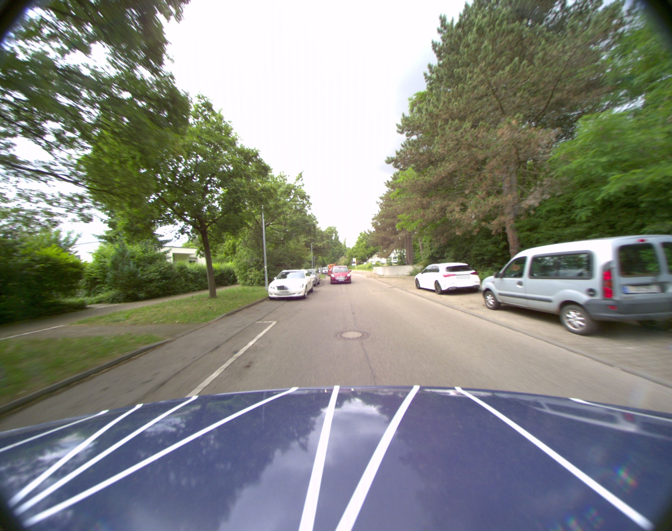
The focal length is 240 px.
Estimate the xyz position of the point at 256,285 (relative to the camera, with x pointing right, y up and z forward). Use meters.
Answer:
(-6.01, -1.27, 17.56)

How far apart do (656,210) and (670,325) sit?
4.78 m

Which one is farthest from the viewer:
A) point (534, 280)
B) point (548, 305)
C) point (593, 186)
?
point (593, 186)

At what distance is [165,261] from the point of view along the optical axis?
1700cm

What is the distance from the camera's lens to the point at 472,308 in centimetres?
832

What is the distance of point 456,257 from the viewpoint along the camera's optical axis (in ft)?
56.0

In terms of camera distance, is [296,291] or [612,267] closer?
[612,267]

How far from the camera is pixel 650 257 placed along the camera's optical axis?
387 centimetres

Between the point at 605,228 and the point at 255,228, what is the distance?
18541mm

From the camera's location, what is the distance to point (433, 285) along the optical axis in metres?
11.3

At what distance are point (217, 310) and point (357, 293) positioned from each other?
7.97m

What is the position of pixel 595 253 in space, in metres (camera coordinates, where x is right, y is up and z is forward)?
(4.61, 0.26, 4.21)

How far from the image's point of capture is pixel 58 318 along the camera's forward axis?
9065mm

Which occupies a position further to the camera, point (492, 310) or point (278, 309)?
point (278, 309)

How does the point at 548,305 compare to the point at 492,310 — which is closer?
the point at 548,305

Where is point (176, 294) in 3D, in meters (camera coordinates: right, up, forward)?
(-10.49, -1.74, 15.36)

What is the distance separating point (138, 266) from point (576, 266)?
18.2 m

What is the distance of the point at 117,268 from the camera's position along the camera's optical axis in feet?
40.3

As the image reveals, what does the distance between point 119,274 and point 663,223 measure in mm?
21086

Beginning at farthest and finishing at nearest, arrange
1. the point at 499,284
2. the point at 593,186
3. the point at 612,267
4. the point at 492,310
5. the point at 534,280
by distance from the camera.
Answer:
the point at 593,186, the point at 492,310, the point at 499,284, the point at 534,280, the point at 612,267

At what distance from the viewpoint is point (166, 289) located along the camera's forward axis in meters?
14.7

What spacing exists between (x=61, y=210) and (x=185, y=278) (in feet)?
42.1

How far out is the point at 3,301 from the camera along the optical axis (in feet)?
27.4
